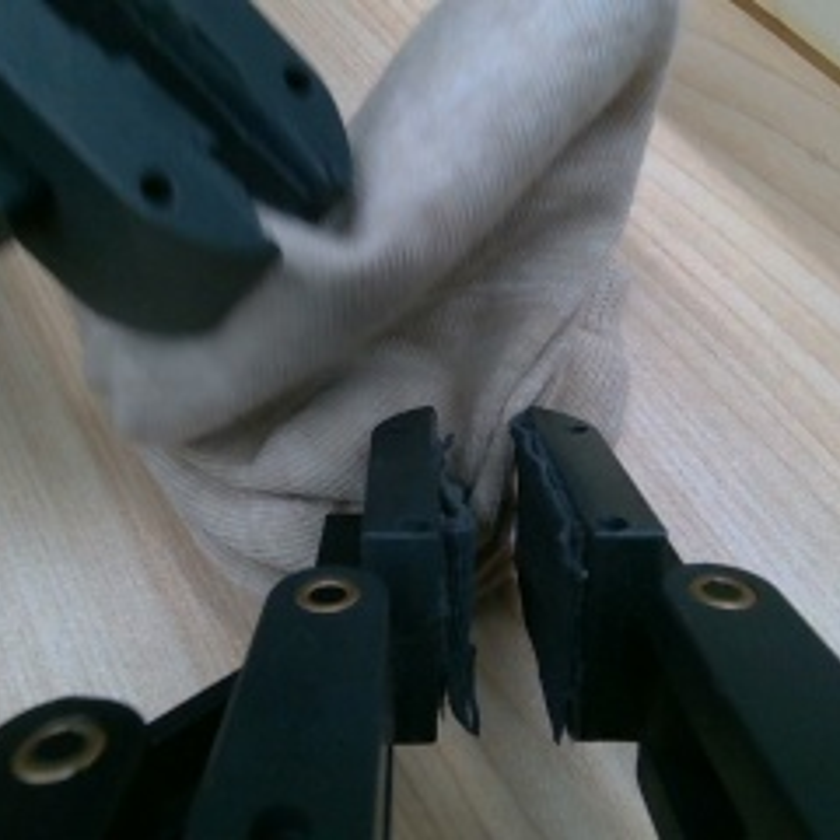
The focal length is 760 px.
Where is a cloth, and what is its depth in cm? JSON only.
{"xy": [470, 351], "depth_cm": 8.9}
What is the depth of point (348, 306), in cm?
7.4
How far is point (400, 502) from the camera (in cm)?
7.0
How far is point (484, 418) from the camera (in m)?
0.09
